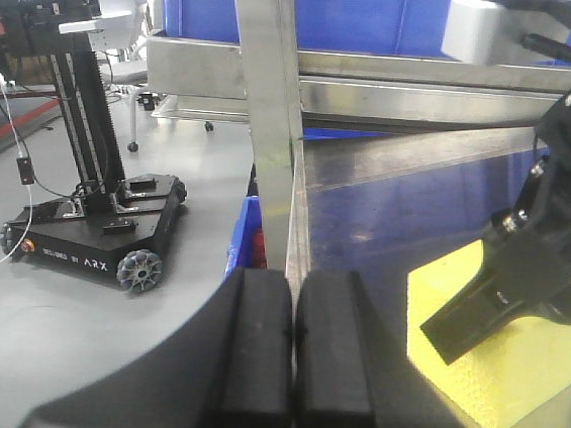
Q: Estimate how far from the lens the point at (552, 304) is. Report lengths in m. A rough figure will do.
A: around 0.23 metres
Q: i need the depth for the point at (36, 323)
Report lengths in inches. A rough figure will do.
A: around 51 inches
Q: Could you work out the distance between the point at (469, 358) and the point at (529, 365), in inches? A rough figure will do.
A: around 1 inch
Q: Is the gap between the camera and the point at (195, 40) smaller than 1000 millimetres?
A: yes
